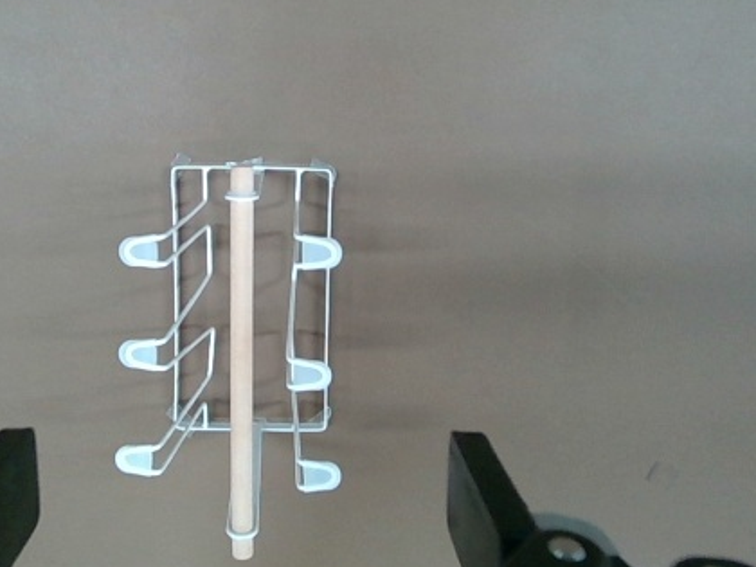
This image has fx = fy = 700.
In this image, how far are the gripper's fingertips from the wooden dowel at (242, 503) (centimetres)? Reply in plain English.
Something like 29.4 cm.
